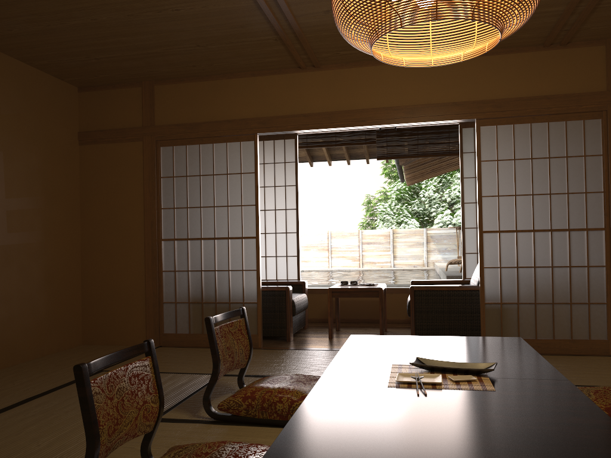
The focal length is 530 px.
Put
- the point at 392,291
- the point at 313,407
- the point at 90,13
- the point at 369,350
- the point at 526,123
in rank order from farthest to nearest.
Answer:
the point at 392,291
the point at 526,123
the point at 90,13
the point at 369,350
the point at 313,407

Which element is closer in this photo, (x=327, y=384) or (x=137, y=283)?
(x=327, y=384)

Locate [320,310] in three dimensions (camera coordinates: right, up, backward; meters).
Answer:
(0.18, -0.85, -6.35)

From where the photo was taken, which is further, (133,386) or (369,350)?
(369,350)

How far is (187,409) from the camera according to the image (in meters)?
2.99

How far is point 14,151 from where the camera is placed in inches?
170

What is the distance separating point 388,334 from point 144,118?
319 centimetres

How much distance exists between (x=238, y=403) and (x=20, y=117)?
10.5 ft

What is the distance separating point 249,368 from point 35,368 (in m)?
1.70

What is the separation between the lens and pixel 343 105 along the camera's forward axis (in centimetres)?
461

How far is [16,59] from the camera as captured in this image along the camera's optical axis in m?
4.36

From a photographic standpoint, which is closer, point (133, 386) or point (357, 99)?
point (133, 386)

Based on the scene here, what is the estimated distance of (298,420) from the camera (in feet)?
5.53

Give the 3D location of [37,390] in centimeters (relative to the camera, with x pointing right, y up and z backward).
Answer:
(-176, -99, -348)

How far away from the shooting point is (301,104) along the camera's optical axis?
4.69m

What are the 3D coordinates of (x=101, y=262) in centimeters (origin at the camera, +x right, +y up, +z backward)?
(-196, -22, -509)

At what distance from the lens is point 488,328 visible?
693 cm

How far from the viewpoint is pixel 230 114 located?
483cm

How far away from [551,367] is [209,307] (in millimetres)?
6127

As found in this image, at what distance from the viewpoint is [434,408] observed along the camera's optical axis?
1785 mm

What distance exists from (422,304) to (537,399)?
2956 mm

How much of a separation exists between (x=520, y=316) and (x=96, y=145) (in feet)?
19.3

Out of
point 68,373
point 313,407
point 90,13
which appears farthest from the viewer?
point 68,373
